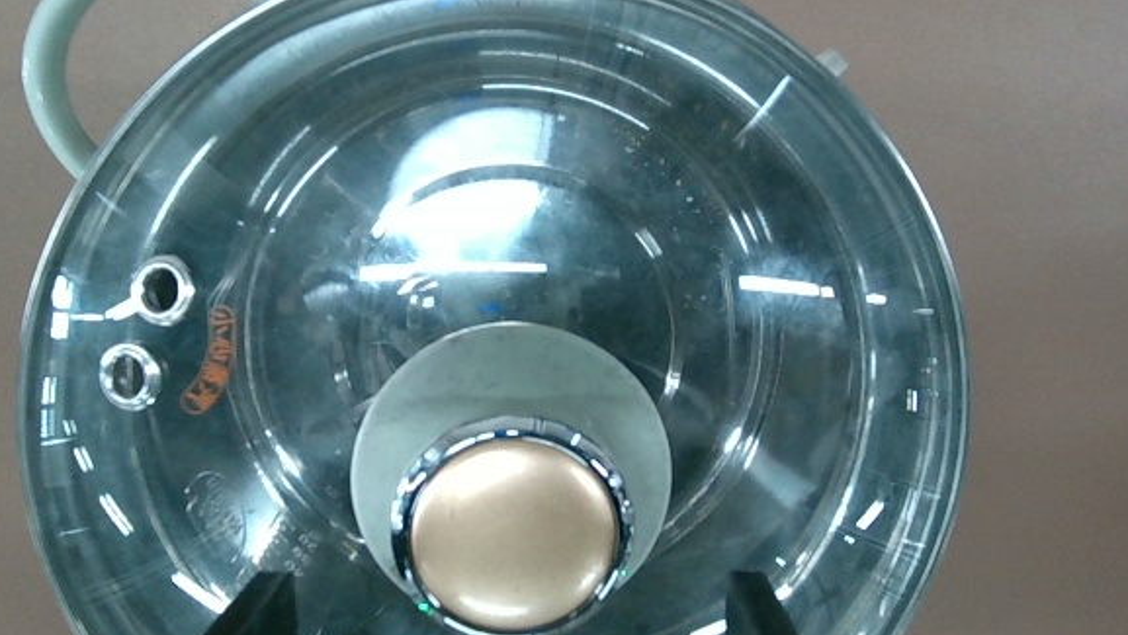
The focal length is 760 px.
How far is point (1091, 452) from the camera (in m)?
0.367
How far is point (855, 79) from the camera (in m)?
0.327
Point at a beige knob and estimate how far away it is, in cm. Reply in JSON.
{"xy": [517, 520], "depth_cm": 13.9}
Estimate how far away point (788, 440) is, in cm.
23.4
